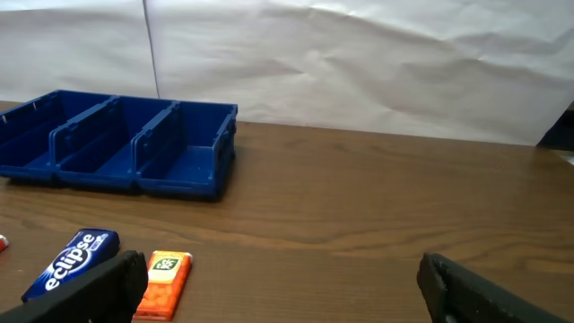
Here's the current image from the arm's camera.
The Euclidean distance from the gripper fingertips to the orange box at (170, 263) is 21.0 centimetres.
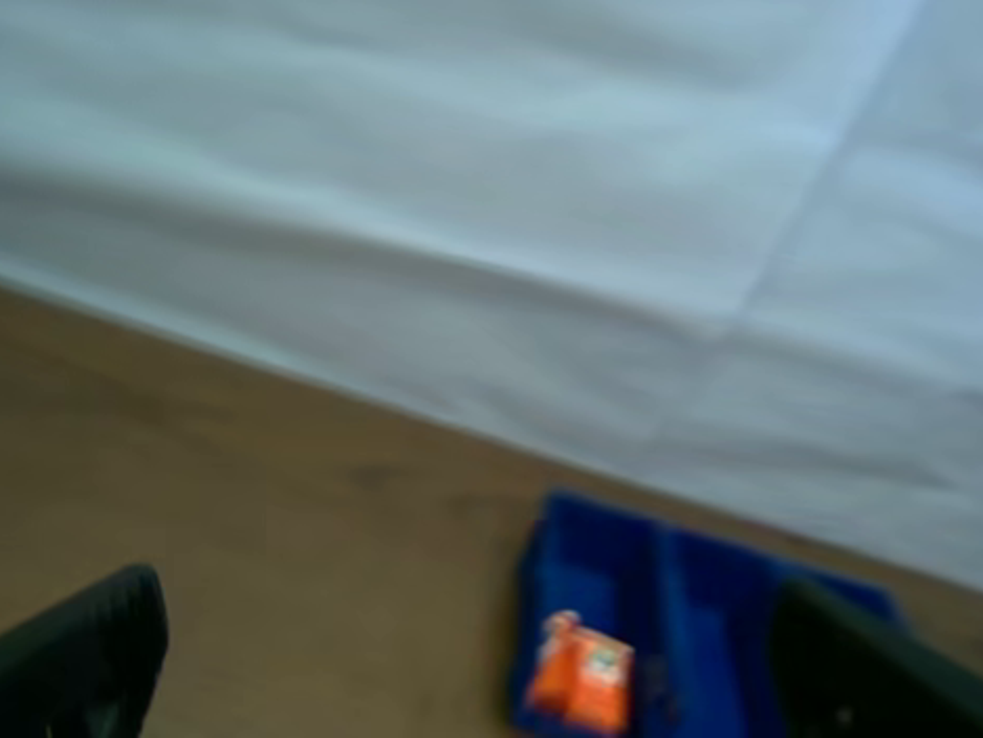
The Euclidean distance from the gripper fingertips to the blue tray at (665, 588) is 44.2 centimetres.
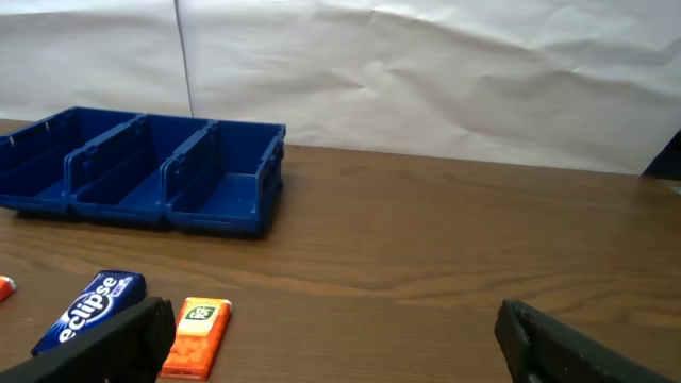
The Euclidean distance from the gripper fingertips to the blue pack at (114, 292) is 25.3 centimetres.
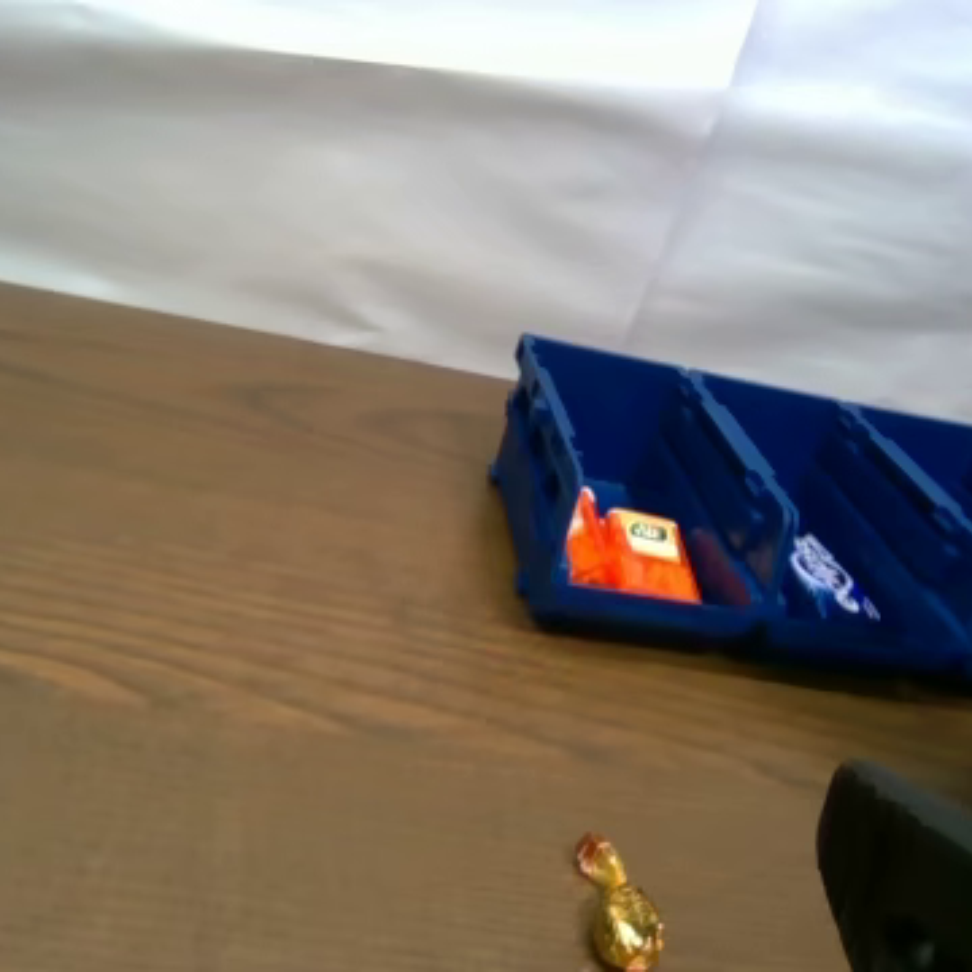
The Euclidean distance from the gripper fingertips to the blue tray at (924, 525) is 41.6 centimetres.
